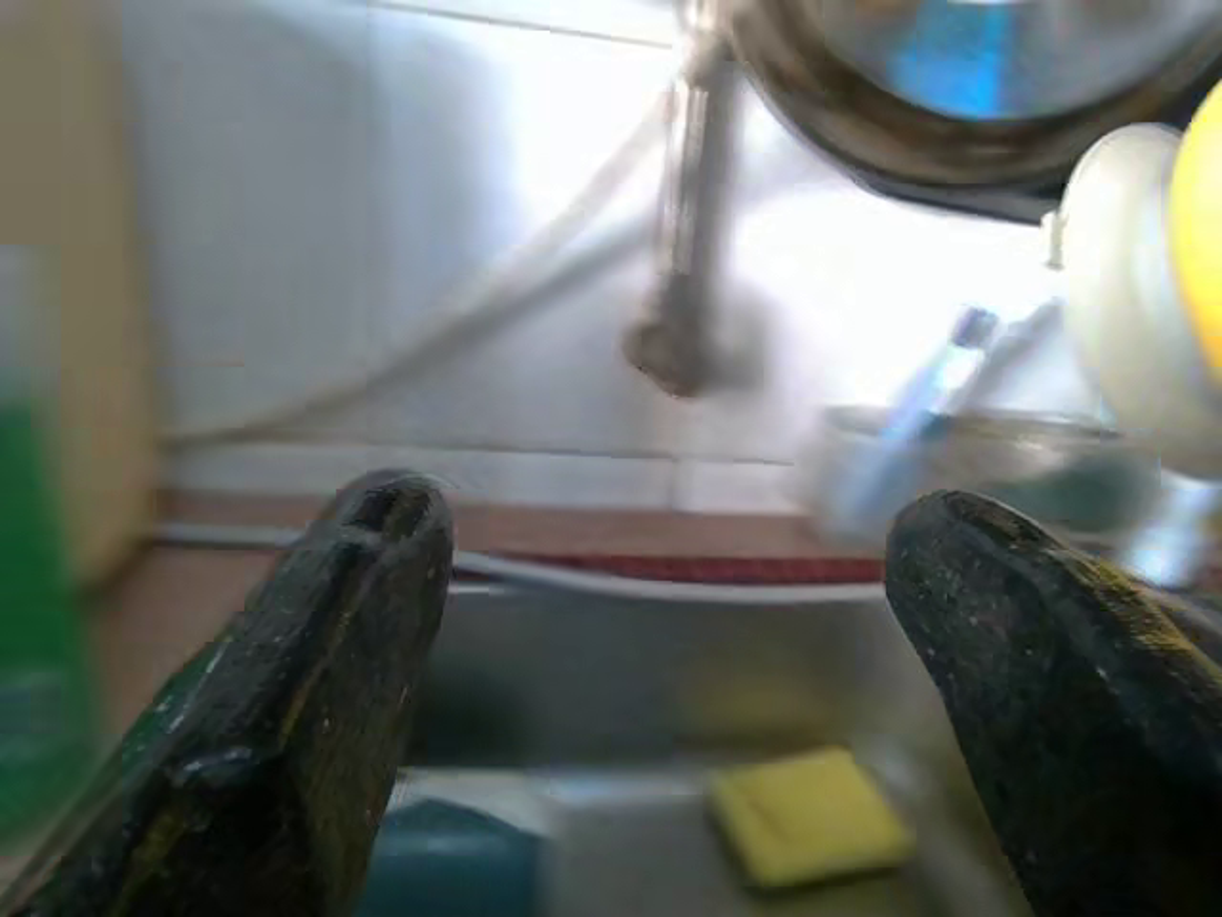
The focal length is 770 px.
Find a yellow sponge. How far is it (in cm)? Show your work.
Pixel: (804, 820)
Endpoints: (799, 758), (825, 877)
Apparent size = sqrt((825 - 799)^2 + (877 - 758)^2) = 122 px
True size ≈ 6.7 cm
Depth = focal length * true size / apparent size = 770 * 6.7 / 122 = 42.3 cm
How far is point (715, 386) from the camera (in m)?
0.49
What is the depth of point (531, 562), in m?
0.43
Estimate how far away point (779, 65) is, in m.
0.40
